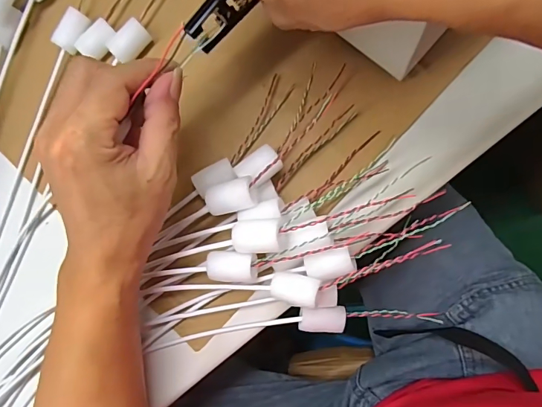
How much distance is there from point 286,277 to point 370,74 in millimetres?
167

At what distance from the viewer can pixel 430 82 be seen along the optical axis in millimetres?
335

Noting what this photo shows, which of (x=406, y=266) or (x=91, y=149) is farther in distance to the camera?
(x=406, y=266)

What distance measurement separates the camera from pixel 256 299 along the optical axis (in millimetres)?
332

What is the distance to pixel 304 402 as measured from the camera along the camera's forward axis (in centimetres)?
49.2

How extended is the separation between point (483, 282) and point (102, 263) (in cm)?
37.1

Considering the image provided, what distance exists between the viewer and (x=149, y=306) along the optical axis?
33.6 cm

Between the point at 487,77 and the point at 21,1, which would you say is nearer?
the point at 487,77

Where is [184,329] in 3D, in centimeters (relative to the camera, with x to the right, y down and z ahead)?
(-6.9, 10.0, 33.2)

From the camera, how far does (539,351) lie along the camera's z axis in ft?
1.341

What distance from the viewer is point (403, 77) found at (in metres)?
0.332

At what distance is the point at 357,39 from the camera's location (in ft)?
1.095

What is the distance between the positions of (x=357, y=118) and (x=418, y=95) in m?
0.049

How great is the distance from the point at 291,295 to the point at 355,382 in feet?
0.794

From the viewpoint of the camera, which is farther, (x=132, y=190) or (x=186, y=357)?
(x=186, y=357)

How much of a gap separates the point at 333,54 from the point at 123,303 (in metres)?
0.238

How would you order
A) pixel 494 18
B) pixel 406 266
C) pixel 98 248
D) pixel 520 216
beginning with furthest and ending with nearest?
pixel 520 216
pixel 406 266
pixel 98 248
pixel 494 18

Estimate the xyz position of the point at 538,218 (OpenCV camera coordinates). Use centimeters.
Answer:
(62.4, 3.7, 102.1)

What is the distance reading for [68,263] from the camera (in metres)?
0.271

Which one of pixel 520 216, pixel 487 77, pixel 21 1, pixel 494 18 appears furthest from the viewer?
pixel 520 216

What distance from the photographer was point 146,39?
1.182 feet

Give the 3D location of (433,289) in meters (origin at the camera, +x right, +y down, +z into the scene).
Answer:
(0.172, 0.092, 0.455)
